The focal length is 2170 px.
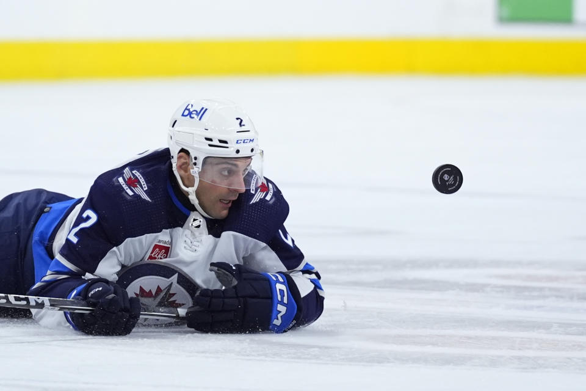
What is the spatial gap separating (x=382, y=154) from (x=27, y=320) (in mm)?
9286

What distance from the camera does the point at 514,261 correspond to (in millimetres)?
8555

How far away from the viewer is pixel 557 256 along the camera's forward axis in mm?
8773

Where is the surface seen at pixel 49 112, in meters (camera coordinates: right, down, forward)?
(-2.16, -0.74, 19.23)

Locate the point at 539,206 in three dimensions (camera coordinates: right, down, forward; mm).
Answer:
(1269, 55, 11180)

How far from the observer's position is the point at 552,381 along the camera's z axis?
5059 millimetres

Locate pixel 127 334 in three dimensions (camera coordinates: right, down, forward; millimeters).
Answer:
(-445, 374, 5848)

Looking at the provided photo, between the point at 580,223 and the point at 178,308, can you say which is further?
the point at 580,223

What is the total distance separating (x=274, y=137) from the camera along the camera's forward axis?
677 inches

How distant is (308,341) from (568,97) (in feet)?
57.8

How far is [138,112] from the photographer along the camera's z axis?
65.5ft

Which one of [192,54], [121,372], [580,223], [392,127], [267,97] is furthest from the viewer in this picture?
[192,54]

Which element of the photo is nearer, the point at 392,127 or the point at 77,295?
the point at 77,295

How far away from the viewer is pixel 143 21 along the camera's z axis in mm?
25937

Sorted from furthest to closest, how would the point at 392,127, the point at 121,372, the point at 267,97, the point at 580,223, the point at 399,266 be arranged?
the point at 267,97 → the point at 392,127 → the point at 580,223 → the point at 399,266 → the point at 121,372

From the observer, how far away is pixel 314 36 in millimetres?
28141

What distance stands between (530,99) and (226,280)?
17.3 meters

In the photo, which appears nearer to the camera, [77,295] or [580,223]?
[77,295]

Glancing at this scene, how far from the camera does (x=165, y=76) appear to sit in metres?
26.9

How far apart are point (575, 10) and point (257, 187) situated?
21.3 m

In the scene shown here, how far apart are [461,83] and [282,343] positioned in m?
21.0

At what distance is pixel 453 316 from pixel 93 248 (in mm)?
1475

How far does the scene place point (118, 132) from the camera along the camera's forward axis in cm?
1714
